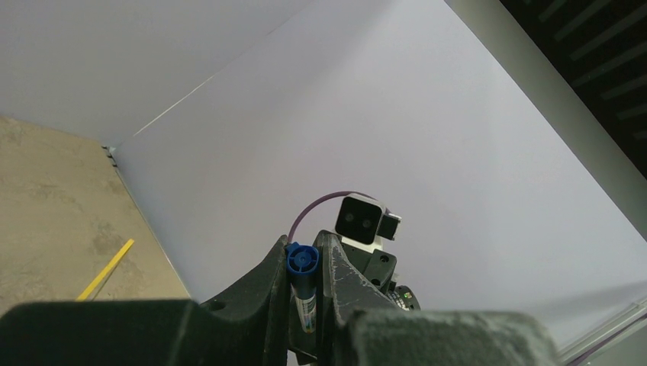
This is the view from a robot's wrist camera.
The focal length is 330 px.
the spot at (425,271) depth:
752mm.
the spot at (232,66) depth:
875mm.
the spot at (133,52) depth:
665mm.
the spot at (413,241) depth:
762mm.
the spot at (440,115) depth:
782mm.
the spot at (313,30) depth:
851mm.
